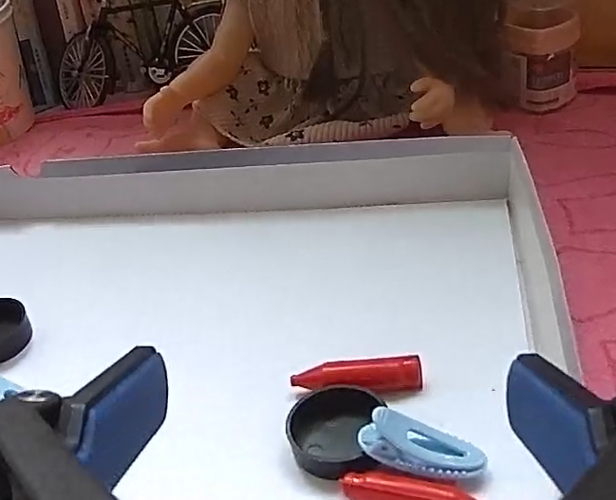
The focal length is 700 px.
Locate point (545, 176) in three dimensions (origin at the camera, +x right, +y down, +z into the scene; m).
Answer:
(0.122, -0.037, 0.350)

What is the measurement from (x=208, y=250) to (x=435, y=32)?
0.158 m

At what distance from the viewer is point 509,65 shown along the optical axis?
38.7 centimetres

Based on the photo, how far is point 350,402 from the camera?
23.3 centimetres

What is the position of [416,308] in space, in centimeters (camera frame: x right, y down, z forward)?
(4.3, 2.3, 27.8)

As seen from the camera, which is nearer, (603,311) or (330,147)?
(603,311)

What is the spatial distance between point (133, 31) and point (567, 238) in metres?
0.354

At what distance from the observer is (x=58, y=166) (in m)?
0.365

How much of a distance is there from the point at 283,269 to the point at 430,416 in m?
0.107

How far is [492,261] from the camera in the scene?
0.293 m

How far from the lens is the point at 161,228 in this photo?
1.164 feet

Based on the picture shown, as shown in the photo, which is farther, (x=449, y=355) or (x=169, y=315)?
(x=169, y=315)

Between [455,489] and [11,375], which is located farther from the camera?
[11,375]

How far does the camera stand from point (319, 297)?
0.293m

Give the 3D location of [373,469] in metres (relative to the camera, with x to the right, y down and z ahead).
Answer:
(0.020, 0.069, 0.213)

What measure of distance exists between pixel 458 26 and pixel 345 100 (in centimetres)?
7.7

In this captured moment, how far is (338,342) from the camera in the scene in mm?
268

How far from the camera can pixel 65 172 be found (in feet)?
1.197

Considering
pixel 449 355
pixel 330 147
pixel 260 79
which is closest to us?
pixel 449 355

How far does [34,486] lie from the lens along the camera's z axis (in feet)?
0.240

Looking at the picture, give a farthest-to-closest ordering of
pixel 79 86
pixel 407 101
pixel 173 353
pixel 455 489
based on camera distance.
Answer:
pixel 79 86 > pixel 407 101 > pixel 173 353 > pixel 455 489

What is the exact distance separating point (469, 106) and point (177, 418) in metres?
0.220

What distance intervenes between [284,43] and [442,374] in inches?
9.21
